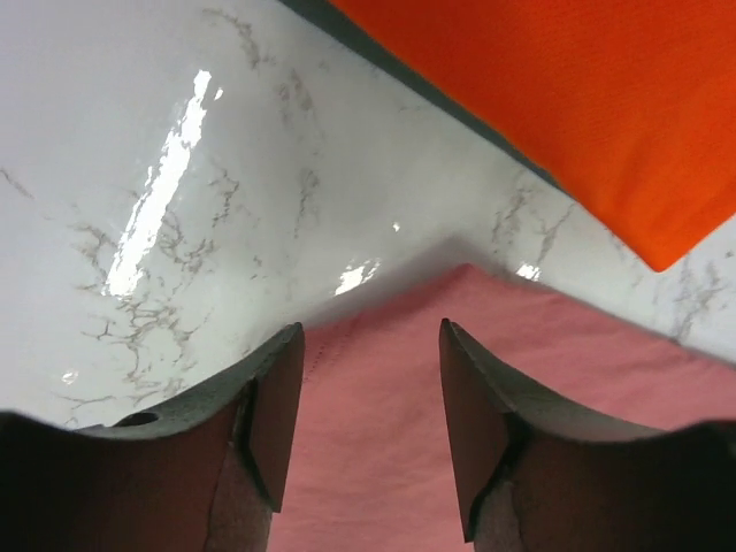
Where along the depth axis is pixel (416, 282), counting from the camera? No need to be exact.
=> 18 cm
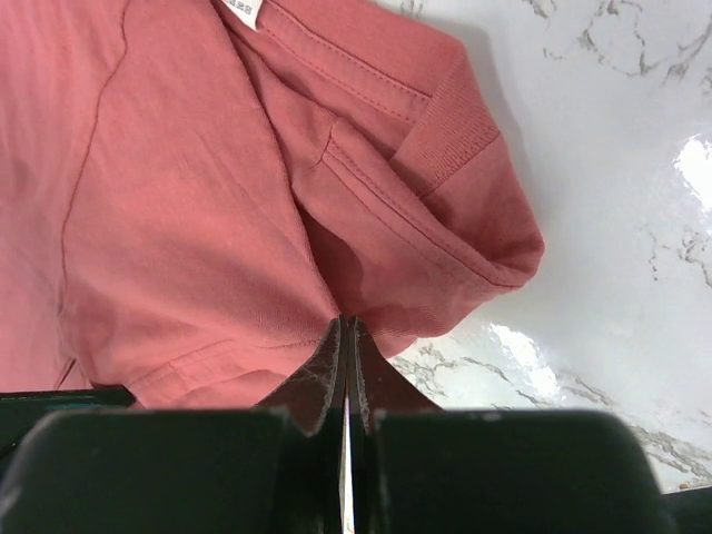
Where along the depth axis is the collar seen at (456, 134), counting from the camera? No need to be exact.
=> 14 cm
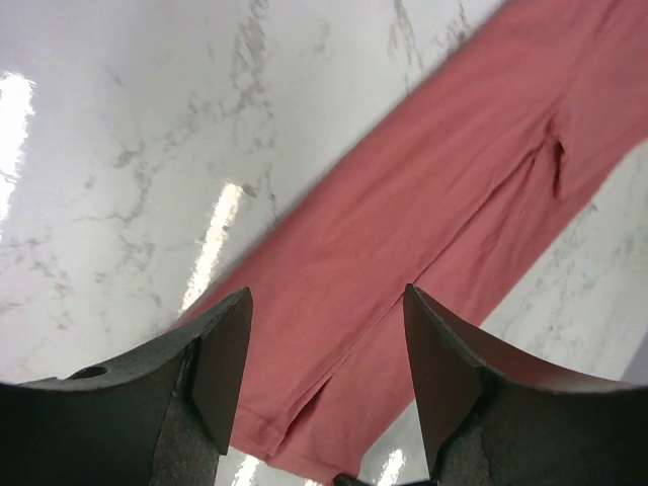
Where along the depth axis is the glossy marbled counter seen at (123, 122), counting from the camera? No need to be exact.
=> 20 cm
